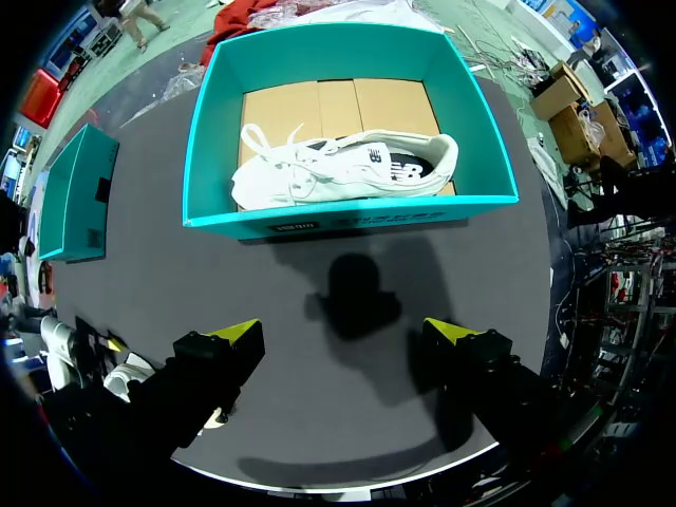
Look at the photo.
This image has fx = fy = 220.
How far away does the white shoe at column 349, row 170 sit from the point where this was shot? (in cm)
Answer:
21.8 cm
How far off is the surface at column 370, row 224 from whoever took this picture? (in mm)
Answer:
297 mm
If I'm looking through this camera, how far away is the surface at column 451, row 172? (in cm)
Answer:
22.6 cm
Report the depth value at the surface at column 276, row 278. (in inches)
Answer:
12.5 in
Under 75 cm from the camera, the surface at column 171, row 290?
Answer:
yep
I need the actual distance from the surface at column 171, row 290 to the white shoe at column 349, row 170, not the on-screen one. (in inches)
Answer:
14.1 in
